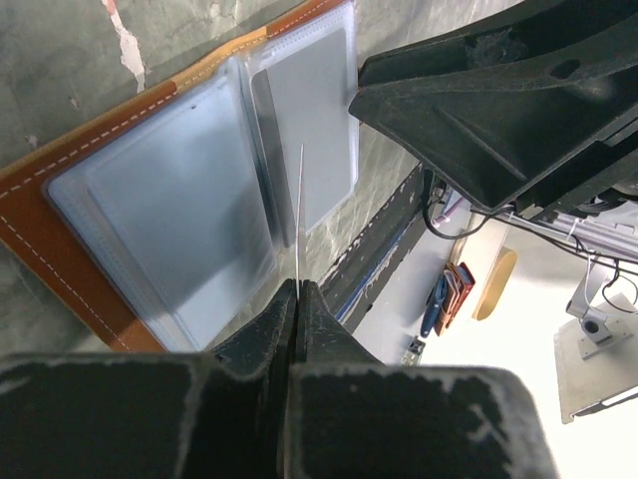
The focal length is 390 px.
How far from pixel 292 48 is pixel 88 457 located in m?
0.138

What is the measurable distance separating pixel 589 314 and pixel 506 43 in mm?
801

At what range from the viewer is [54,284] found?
0.337 ft

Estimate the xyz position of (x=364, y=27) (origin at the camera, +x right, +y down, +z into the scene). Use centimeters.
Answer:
(2.4, -10.9, 19.8)

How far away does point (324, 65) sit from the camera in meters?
0.156

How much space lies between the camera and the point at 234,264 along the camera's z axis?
159 millimetres

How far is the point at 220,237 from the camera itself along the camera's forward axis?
145mm

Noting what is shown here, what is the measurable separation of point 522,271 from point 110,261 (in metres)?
1.111

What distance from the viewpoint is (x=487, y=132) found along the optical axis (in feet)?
0.534

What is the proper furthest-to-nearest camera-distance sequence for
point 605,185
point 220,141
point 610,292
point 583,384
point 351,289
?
point 610,292 > point 583,384 > point 351,289 > point 605,185 > point 220,141

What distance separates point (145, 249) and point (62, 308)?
0.028 meters

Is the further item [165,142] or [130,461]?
[165,142]

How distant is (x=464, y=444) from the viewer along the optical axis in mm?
36

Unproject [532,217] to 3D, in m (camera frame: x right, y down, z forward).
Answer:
(0.097, -0.011, 0.176)

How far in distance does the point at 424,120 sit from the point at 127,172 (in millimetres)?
121

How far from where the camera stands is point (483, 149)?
17.0cm

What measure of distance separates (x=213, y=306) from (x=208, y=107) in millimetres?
79

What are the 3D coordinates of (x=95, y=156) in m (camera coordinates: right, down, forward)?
(-0.055, -0.021, 0.096)

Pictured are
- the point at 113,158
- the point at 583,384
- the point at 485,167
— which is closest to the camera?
the point at 113,158

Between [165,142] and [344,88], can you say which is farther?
[344,88]

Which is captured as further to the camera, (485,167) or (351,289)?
(351,289)

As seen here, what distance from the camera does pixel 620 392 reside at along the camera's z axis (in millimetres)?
596

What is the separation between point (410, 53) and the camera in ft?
0.568
